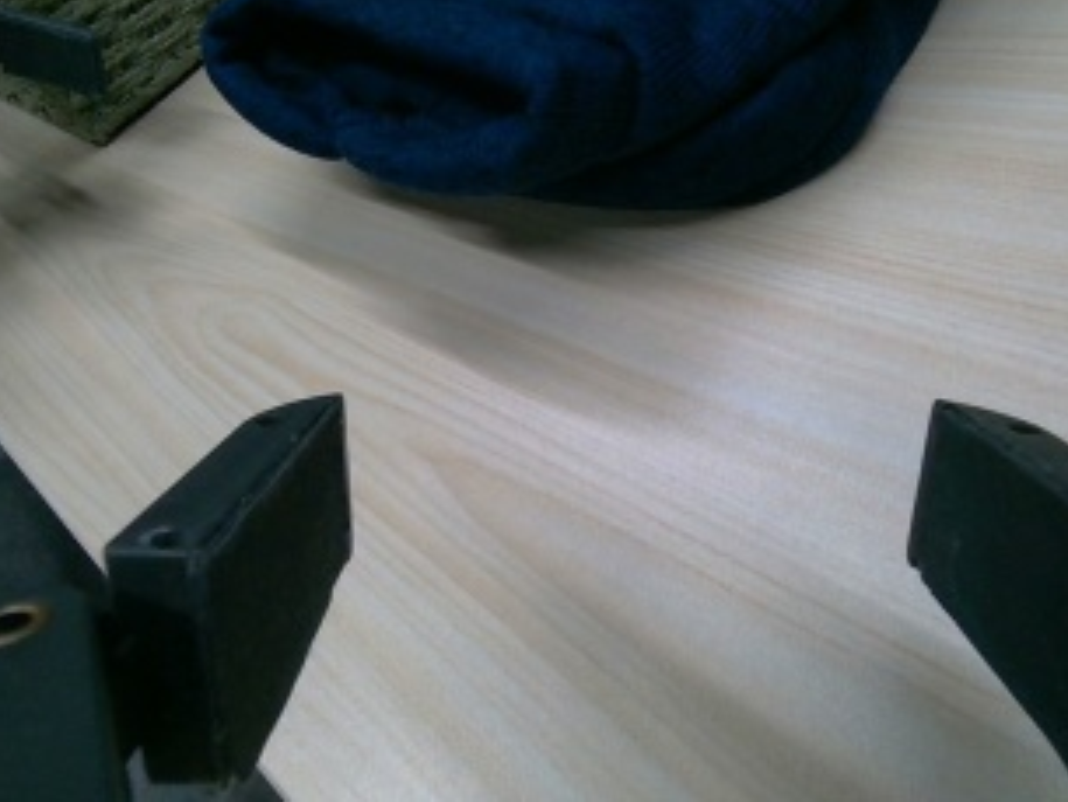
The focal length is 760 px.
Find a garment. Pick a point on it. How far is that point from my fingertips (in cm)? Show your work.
Where the fingertips would meet: at (615, 440), depth ≈ 11.2 cm
Garment: at (586, 68), depth ≈ 14.7 cm
Ahead = object depth - fingertip depth = 14.7 - 11.2 = 3.5 cm
Right of the fingertips ≈ -0.3 cm
Down from the fingertips ≈ -6.9 cm
Distance = √(ahead² + right² + down²) = √(3.5² + (-0.3)² + (-6.9)²) = 7.7 cm
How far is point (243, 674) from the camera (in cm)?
6.7
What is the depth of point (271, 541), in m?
0.074
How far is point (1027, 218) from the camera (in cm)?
15.3
